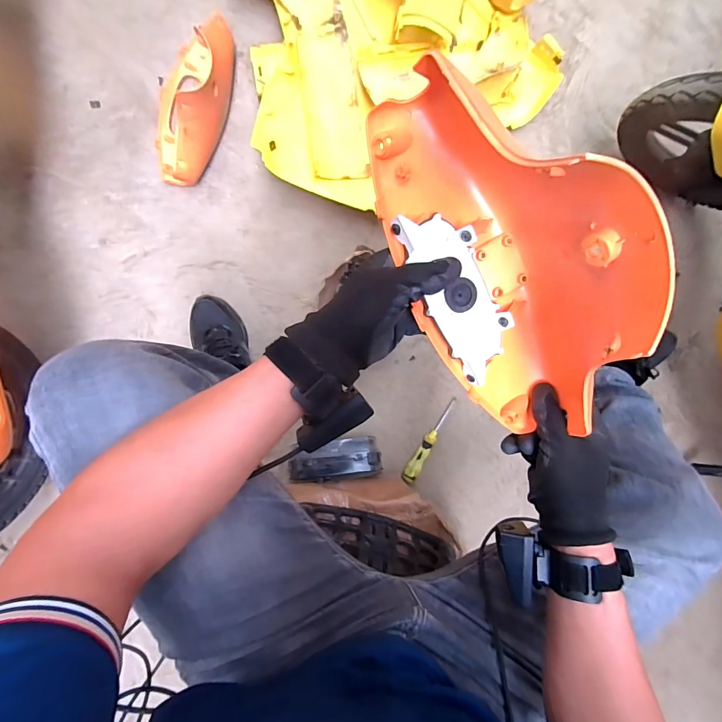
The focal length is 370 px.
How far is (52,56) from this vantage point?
29.00 inches

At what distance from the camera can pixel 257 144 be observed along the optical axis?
662mm

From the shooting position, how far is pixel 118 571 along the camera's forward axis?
0.221 m

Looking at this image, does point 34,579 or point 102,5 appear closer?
point 34,579

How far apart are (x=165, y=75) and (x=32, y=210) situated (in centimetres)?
35.9

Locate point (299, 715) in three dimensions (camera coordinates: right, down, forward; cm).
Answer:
(-3.9, 23.0, 22.7)

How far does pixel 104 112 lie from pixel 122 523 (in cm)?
84.0

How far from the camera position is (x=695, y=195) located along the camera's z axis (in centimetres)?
71.1

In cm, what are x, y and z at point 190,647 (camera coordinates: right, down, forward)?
(-14.8, 25.2, 31.7)

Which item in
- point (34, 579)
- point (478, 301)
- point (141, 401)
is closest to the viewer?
point (34, 579)

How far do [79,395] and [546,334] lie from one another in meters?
0.379

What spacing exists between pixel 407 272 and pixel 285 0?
721 mm

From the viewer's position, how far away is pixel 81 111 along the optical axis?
0.743m

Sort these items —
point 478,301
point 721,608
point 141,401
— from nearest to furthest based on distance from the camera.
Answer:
point 141,401, point 478,301, point 721,608

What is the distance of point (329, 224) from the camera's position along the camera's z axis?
0.777 metres

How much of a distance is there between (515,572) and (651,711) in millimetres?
127

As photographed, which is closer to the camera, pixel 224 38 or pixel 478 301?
pixel 478 301

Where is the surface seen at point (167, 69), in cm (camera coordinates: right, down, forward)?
(-37.1, -56.1, 77.6)

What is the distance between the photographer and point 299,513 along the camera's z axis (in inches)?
15.38

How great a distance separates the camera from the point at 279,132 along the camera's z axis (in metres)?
0.682

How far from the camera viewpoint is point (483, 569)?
443 millimetres

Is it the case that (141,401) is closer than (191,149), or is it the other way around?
(141,401)

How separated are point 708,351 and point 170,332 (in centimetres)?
129.6
